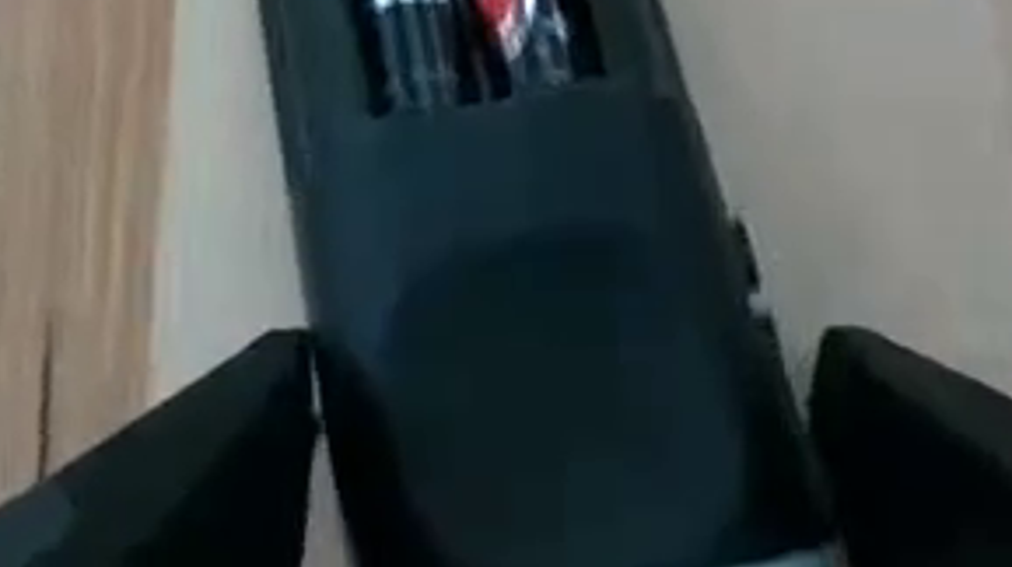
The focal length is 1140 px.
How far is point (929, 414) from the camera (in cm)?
8.5
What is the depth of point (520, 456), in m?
0.087
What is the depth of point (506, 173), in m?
0.095
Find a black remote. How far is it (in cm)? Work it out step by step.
Position in the image: (509, 243)
Opposite edges: (298, 260), (719, 189)
Size in the image = sqrt((719 - 298)**2 + (260 - 189)**2) = 427 px
Real size ~ 3.7 cm
Depth = focal length * real size / size in the image = 1140 * 3.7 / 427 = 9.9 cm
